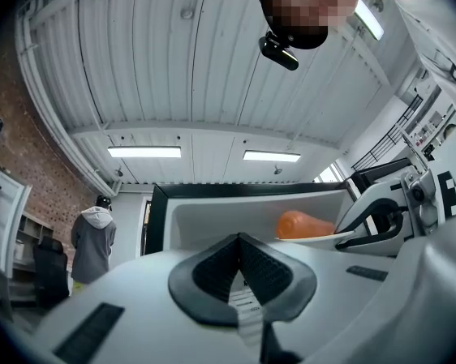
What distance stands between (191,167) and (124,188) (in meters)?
2.005

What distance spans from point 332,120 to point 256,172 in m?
2.171

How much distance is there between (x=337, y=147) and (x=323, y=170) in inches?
33.44

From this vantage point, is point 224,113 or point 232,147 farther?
point 232,147

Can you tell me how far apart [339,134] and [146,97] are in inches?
152.67

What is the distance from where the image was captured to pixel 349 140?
2117mm

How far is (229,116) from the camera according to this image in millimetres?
1726

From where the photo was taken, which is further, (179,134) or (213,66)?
(179,134)

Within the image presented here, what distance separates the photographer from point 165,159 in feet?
7.612

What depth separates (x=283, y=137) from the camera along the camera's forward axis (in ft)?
6.527

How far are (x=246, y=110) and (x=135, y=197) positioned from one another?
3.329 meters

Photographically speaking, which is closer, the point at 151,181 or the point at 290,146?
the point at 290,146

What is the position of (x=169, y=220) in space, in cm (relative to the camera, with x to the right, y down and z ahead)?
(-6.7, 4.5, 13.4)

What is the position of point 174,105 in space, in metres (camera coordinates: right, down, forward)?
(-0.747, -1.038, 1.455)

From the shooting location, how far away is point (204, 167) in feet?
8.884

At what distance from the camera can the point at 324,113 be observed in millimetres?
1706

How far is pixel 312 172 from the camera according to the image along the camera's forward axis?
3409 millimetres

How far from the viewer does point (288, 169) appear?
10.660ft

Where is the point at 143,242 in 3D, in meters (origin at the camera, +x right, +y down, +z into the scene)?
(-2.046, 1.477, 2.520)

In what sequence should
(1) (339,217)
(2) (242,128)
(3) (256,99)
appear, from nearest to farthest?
(1) (339,217) → (3) (256,99) → (2) (242,128)

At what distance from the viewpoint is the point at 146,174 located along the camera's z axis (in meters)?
2.634

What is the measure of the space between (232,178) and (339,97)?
2975mm

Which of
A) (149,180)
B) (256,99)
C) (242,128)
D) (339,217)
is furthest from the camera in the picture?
(149,180)
